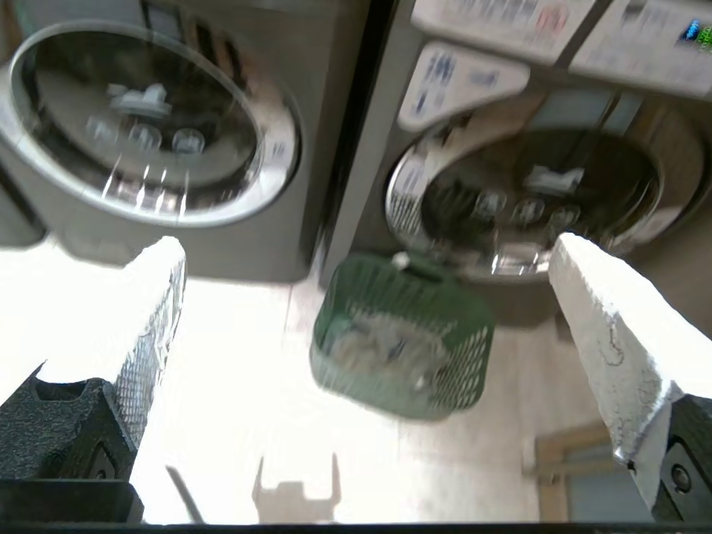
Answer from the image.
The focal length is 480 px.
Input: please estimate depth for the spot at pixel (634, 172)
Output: 837 mm
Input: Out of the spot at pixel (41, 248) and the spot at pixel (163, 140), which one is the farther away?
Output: the spot at pixel (41, 248)
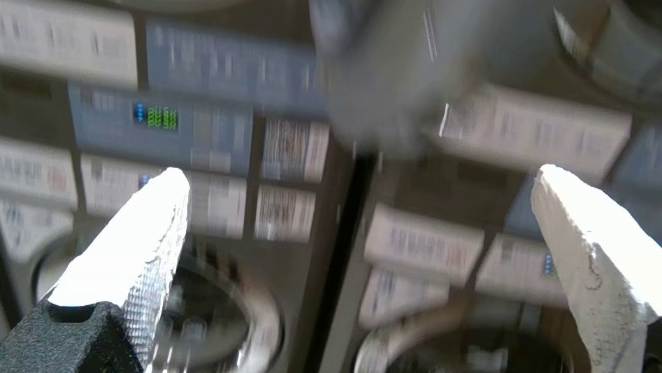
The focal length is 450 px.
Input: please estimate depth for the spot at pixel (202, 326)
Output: 1007 mm
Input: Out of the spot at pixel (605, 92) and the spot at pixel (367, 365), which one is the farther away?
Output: the spot at pixel (367, 365)
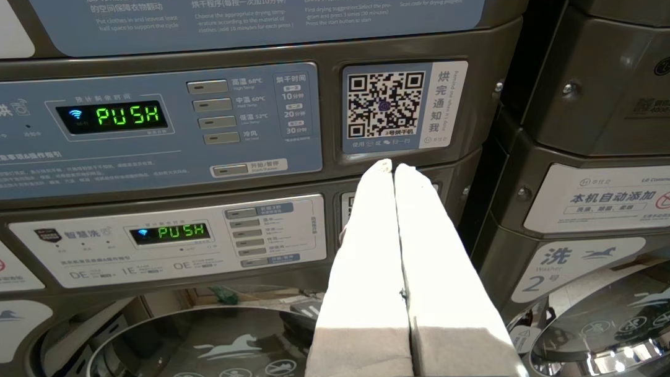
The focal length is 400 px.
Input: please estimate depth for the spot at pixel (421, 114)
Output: 350 mm
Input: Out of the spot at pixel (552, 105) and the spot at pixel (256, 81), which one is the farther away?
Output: the spot at pixel (552, 105)
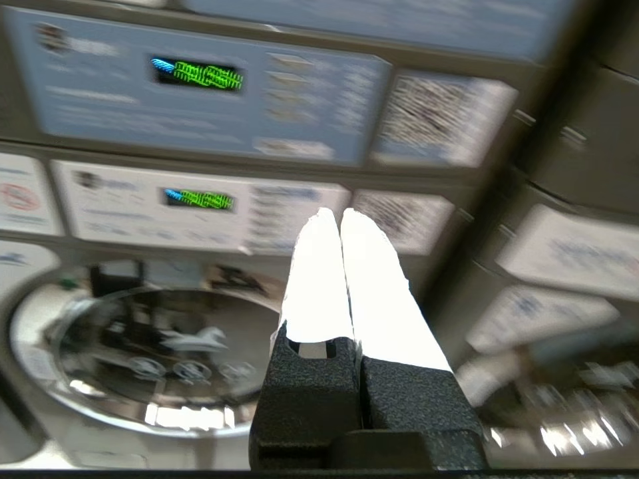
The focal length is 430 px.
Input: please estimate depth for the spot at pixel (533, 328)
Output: 638 mm
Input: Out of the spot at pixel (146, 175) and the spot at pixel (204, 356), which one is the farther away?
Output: the spot at pixel (204, 356)
